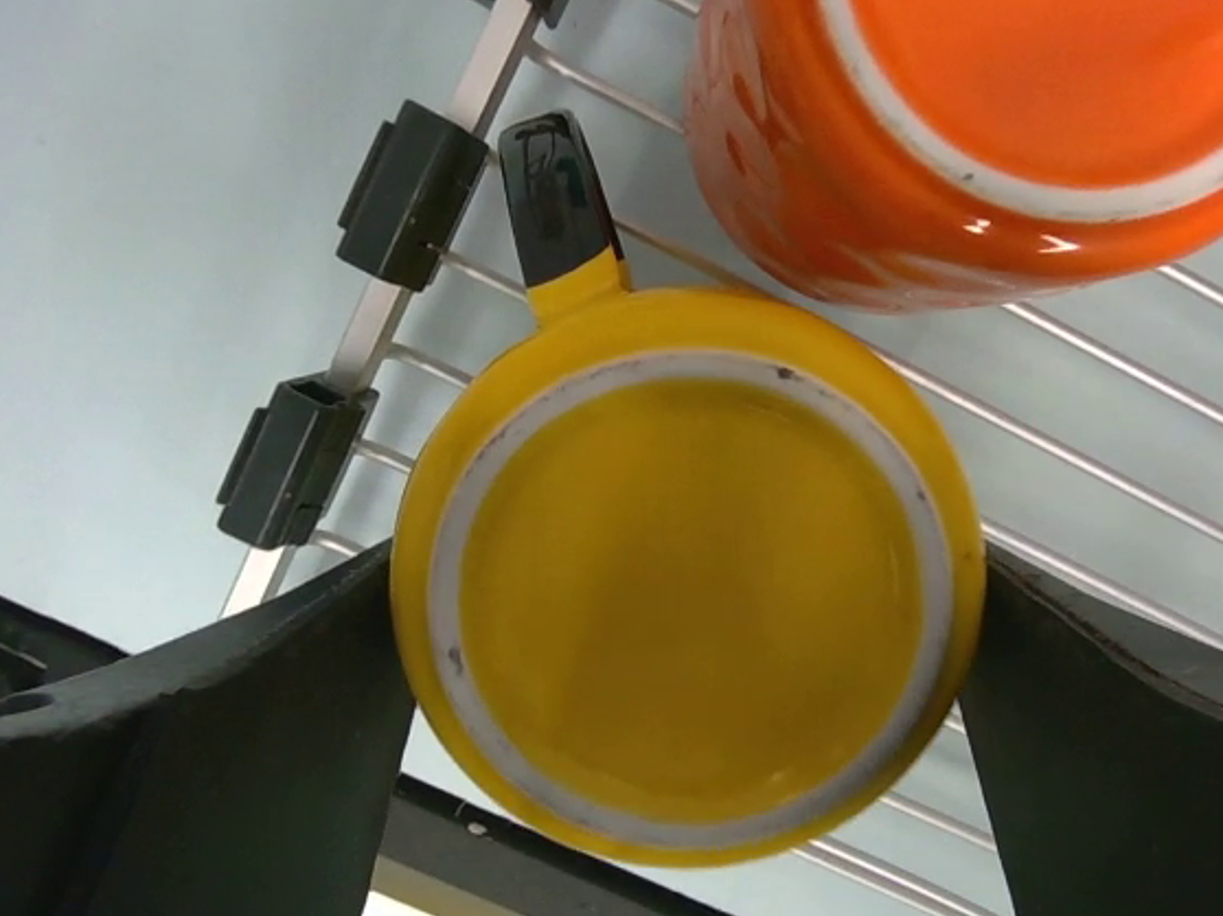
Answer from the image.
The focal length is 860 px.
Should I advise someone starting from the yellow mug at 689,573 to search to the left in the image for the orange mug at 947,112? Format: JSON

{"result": "no"}

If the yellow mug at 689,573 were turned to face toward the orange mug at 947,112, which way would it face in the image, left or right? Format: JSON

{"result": "right"}

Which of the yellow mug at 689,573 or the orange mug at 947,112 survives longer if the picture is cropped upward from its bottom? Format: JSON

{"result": "the orange mug"}

